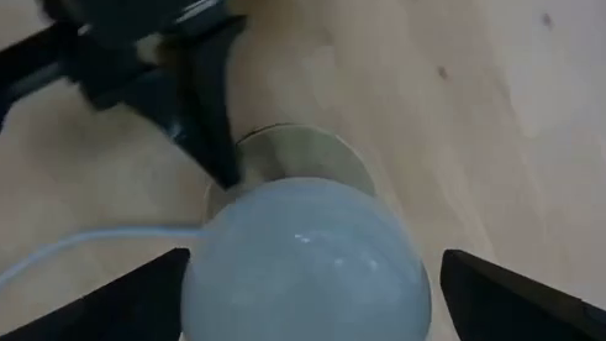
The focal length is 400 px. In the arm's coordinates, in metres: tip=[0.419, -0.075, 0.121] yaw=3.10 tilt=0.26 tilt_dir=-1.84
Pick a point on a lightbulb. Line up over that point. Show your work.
Lightbulb: pixel (305, 281)
Going straight down, the gripper lands at: (317, 259)
Error right in the picture ≈ -0.006 m
Error up in the picture ≈ 0.000 m
Picture right, in the arm's axes = (cos(yaw), sin(yaw)) = (cos(3.10), sin(3.10)) = (-0.999, 0.042)
Picture up, in the arm's axes = (-sin(yaw), cos(yaw)) = (-0.042, -0.999)
Move = error right × picture right + error up × picture up = -0.006 × (-0.999, 0.042) + 0.000 × (-0.042, -0.999) = (0.006, 0.000) m
Target = tip + move = (0.419, -0.075) + (0.006, 0.000) = (0.425, -0.075) m
Distance to move = √(0.006² + 0.000²) = 0.006 m
Lined up already (within 0.02 m)? 0.006 < 0.02, so yes
